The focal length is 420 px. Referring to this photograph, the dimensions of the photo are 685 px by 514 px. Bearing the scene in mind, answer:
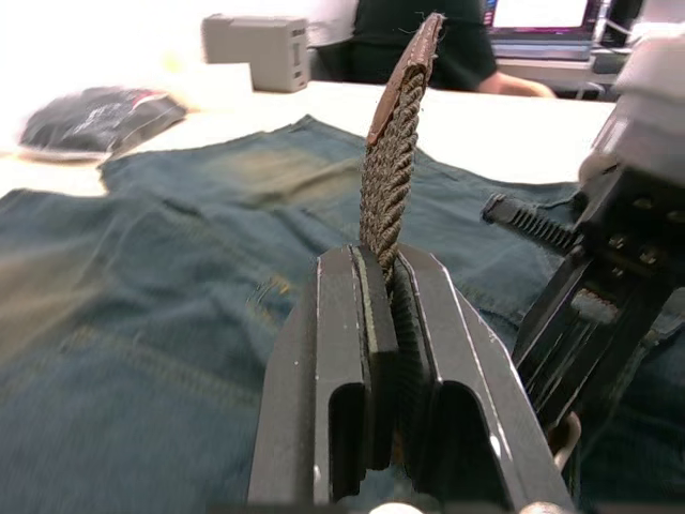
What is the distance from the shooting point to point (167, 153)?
478mm

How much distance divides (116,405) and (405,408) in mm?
172

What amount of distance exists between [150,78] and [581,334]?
74.9cm

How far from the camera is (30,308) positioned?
0.247 metres

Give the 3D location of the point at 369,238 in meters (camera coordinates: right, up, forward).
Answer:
(0.006, 0.004, 0.088)

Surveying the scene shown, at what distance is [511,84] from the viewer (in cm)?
110.1

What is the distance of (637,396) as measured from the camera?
171mm

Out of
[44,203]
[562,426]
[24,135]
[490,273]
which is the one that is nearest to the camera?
[562,426]

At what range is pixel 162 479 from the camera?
0.159 m

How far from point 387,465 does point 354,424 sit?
0.046 feet

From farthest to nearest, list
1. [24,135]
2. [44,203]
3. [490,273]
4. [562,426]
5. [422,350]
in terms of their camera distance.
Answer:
[24,135] → [44,203] → [490,273] → [562,426] → [422,350]

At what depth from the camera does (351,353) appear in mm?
60

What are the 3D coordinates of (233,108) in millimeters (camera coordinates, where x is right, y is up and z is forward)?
(-170, 232, 667)

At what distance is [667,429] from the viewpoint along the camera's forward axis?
163 mm

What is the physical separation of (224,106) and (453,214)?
1.554 feet

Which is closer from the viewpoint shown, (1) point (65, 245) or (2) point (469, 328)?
(2) point (469, 328)

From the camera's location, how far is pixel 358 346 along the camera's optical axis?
6.1cm

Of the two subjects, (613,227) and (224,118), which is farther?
(224,118)

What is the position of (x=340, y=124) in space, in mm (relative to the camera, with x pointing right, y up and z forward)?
(-1, 173, 559)

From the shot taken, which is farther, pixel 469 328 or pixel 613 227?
pixel 613 227

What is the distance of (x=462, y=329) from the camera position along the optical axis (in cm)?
6.5

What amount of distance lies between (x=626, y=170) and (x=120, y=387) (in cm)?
22.5

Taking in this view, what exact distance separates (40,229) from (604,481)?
39.2cm
